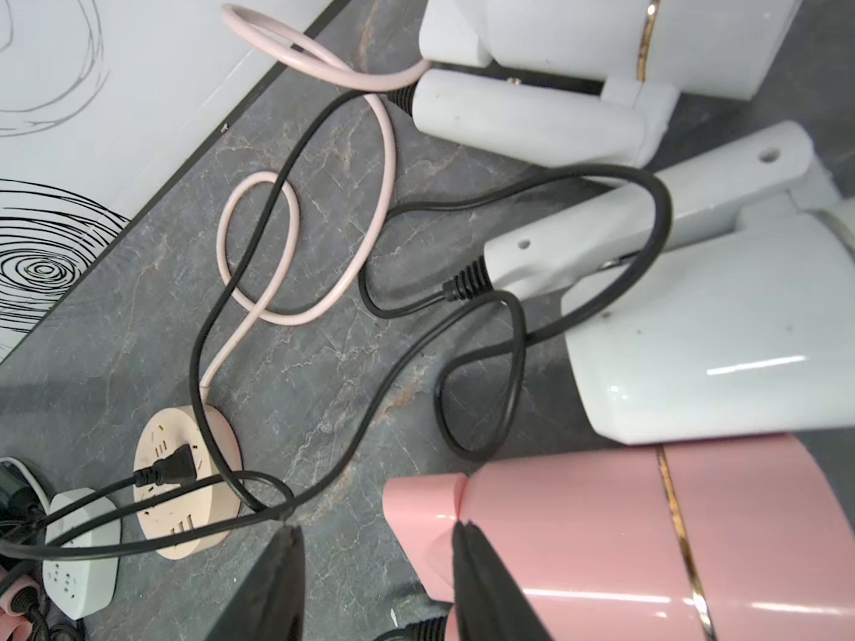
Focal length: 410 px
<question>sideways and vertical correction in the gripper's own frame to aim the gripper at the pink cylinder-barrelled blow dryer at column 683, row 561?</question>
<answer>right 3.7 inches; down 1.3 inches</answer>
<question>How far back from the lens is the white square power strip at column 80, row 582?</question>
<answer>15.3 inches</answer>
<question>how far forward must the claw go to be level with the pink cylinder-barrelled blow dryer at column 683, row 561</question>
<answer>0.8 inches</answer>
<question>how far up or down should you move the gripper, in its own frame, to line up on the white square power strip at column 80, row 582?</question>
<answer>down 11.8 inches</answer>
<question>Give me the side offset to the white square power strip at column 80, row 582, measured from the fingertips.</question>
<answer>left 11.2 inches</answer>
